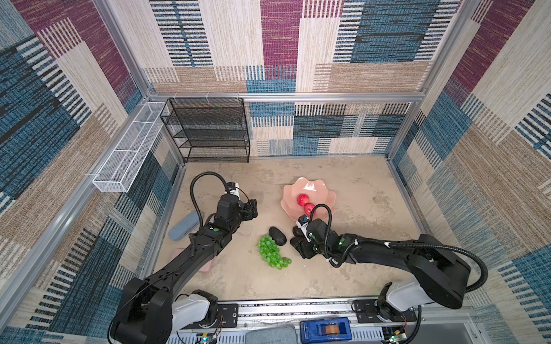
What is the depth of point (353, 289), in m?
0.80
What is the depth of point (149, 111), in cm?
94.4
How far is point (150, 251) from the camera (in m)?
0.96
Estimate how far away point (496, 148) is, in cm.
65.7
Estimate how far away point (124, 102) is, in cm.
82.4
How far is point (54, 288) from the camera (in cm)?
55.2
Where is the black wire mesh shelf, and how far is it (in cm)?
(206, 130), 112.3 cm
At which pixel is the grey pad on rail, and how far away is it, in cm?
(287, 334), 68.8 cm
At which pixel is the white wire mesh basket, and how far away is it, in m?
(116, 173), 0.718 m
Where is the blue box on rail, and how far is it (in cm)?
(337, 329), 67.3 cm
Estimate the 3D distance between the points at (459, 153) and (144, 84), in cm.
125.4
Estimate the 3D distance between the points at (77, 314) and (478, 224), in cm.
125.8
